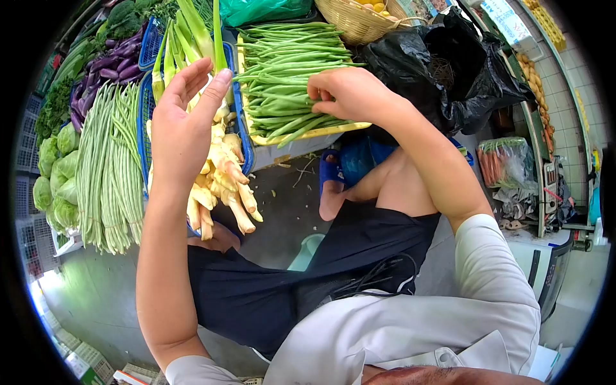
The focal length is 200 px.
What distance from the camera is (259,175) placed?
0.780 meters

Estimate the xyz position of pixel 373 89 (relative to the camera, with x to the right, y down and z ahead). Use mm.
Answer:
(82, -146, 240)

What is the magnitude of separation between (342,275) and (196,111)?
391 millimetres

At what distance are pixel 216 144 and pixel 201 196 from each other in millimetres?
90

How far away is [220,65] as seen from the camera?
31.6 centimetres

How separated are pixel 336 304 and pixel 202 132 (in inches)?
14.31

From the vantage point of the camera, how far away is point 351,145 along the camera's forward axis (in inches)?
29.75

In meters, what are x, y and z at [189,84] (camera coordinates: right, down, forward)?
(-0.151, -0.131, 0.175)

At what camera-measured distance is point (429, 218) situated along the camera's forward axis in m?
0.362

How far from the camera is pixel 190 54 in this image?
285mm

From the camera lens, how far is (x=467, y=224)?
0.849 ft

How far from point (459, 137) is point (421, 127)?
1.115 m

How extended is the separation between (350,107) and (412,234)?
279mm

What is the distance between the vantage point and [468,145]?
1.029 m

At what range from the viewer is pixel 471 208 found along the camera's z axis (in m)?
0.266

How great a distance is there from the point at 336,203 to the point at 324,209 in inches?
3.07

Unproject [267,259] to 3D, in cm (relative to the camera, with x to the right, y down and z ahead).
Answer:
(-20.6, 28.2, 79.8)

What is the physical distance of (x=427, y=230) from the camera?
1.229 feet
